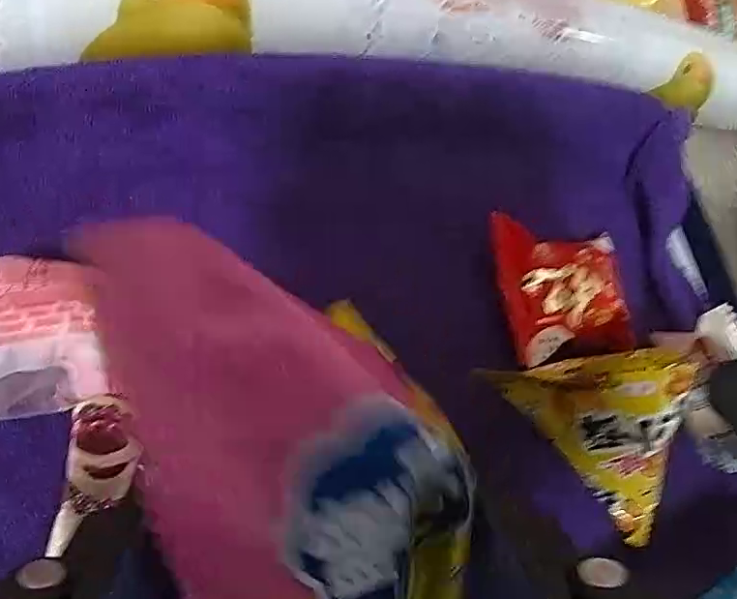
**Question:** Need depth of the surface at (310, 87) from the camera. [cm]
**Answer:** 19.0

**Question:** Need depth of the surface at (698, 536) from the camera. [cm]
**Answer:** 19.5

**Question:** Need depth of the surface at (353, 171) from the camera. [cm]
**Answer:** 21.1

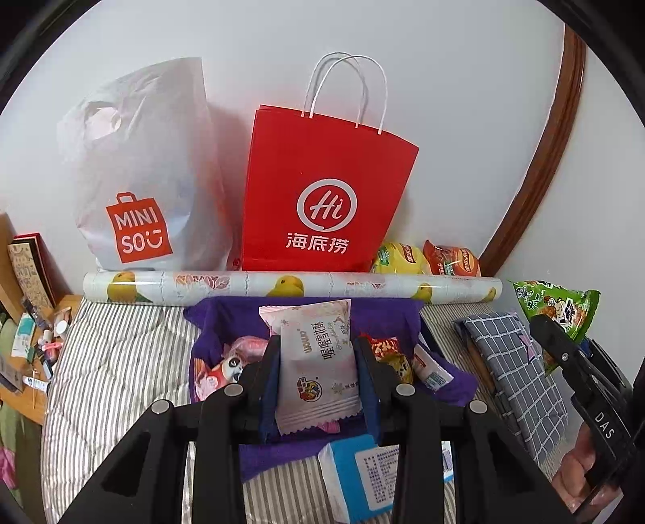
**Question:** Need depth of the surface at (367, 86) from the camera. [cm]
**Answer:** 30.3

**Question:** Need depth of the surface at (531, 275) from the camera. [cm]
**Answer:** 50.9

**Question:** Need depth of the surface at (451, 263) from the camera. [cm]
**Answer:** 53.8

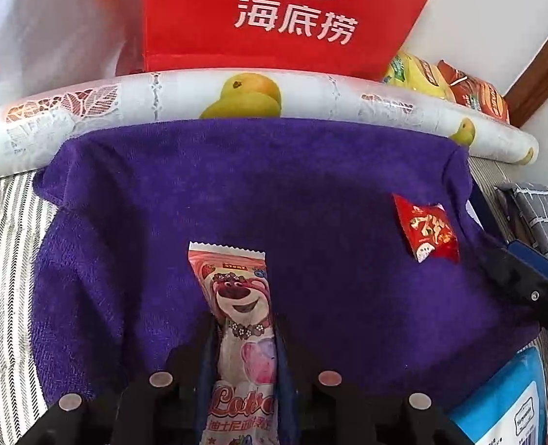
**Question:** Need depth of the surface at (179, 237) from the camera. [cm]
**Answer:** 16.8

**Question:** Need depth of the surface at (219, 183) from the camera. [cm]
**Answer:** 19.4

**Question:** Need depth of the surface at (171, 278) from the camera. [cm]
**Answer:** 15.4

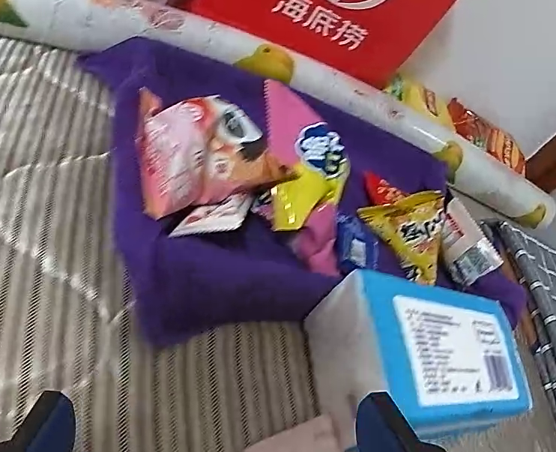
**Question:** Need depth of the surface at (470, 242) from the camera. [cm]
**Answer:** 36.2

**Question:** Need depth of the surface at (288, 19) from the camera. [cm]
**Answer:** 41.2

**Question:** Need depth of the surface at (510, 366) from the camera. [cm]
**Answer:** 28.0

